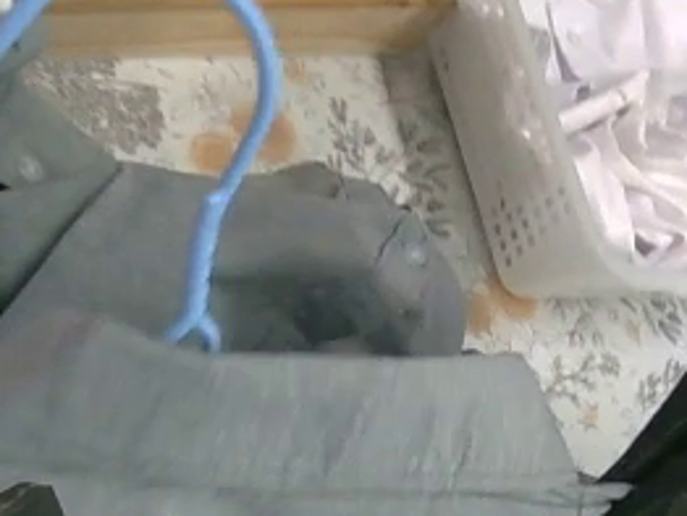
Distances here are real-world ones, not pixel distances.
Measured point to point, the point at (263,237) and the point at (268,339) are 0.046 m apart.
Measured from the camera, the point at (607,336) is 0.667 m away.
Comparing the point at (331,43) and the point at (98,457), the smaller distance from the camera belongs to the point at (98,457).
Given the point at (541,491) and the point at (263,237), the farther one from the lens is the point at (263,237).
